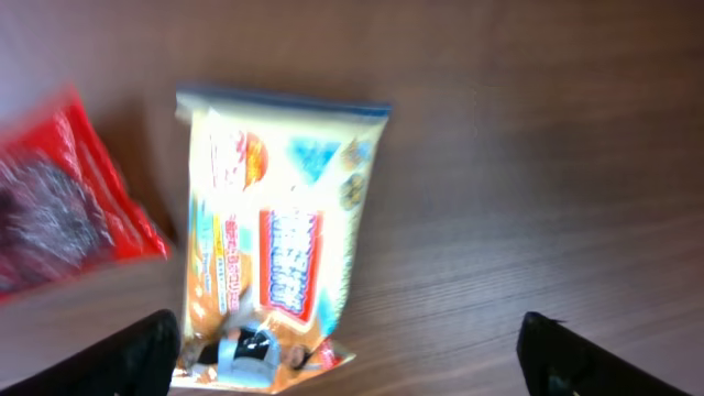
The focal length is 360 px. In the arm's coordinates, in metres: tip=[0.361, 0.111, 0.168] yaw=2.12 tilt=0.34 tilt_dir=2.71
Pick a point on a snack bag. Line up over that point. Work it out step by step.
Snack bag: at (279, 242)
Where the gripper would land: (288, 202)
Gap right in the image ≈ -0.005 m
Gap up in the image ≈ -0.026 m
Image right, in the arm's axes = (cos(yaw), sin(yaw)) = (cos(2.12), sin(2.12)) = (-0.522, 0.853)
Image up, in the arm's axes = (-sin(yaw), cos(yaw)) = (-0.853, -0.522)
Move = gap right * image right + gap up * image up = -0.005 * (-0.522, 0.853) + (-0.026) * (-0.853, -0.522) = (0.025, 0.009) m
Goal = tip + move = (0.361, 0.111) + (0.025, 0.009) = (0.386, 0.120) m
Distance to move = sqrt(0.025^2 + 0.009^2) = 0.027 m
Already lined up (within 0.02 m)? 0.027 >= 0.02, so no
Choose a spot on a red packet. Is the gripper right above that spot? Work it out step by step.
Red packet: at (55, 209)
Where the gripper would land: (288, 202)
Gap right in the image ≈ -0.129 m
Gap up in the image ≈ 0.002 m
Image right, in the arm's axes = (cos(yaw), sin(yaw)) = (cos(2.12), sin(2.12)) = (-0.522, 0.853)
Image up, in the arm's axes = (-sin(yaw), cos(yaw)) = (-0.853, -0.522)
Move = gap right * image right + gap up * image up = -0.129 * (-0.522, 0.853) + 0.002 * (-0.853, -0.522) = (0.066, -0.111) m
Goal = tip + move = (0.361, 0.111) + (0.066, -0.111) = (0.427, 0.000) m
Distance to move = sqrt(0.066^2 + (-0.111)^2) = 0.129 m
Lined up (within 0.02 m)? 0.129 >= 0.02, so no
